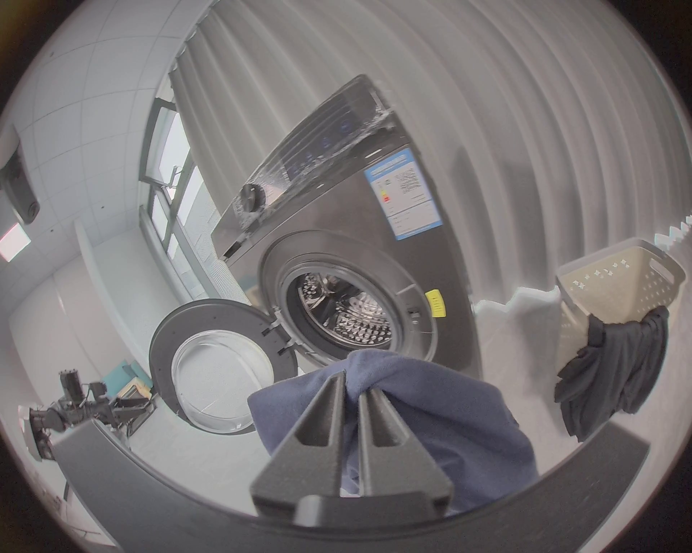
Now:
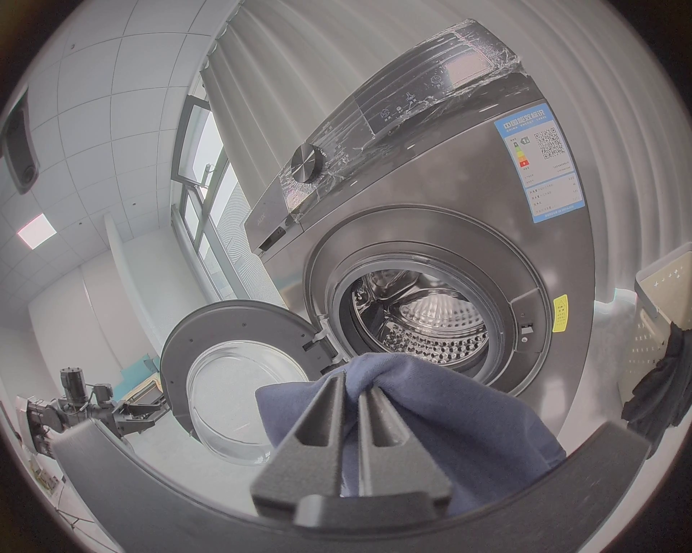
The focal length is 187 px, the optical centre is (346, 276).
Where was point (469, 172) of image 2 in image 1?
[351, 207]
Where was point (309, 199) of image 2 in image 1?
[255, 223]
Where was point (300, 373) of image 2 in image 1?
[262, 355]
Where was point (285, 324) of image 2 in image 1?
[248, 316]
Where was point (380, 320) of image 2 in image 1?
[332, 311]
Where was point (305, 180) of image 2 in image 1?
[250, 210]
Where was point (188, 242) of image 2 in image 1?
[157, 243]
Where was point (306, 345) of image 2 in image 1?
[264, 331]
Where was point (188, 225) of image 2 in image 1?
[156, 226]
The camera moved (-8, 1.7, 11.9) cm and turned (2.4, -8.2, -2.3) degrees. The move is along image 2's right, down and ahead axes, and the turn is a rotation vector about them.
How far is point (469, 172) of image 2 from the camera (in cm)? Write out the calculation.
Same point in image 1: (351, 207)
Lens distortion: too large to triangulate
Depth ≈ 16.1 cm
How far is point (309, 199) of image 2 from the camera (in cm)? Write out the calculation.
Same point in image 1: (255, 223)
Lens distortion: too large to triangulate
Depth ≈ 28.6 cm
